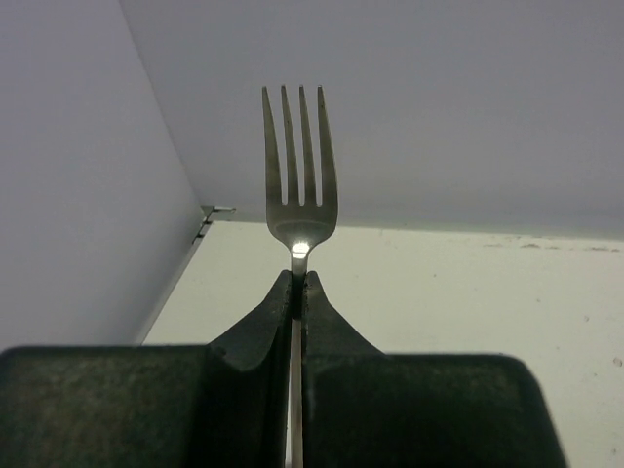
Measured from the camera, the surface at (237, 179) is 0.547 meters away.
The z-distance from the camera to the surface at (108, 39) is 0.403 meters.
Looking at the surface at (28, 89) and the surface at (130, 293), the camera sits closer to the surface at (28, 89).
Measured from the camera, the surface at (248, 277) is 0.466 meters away.
From where the picture was taken, the surface at (118, 48) is about 0.417 meters away.
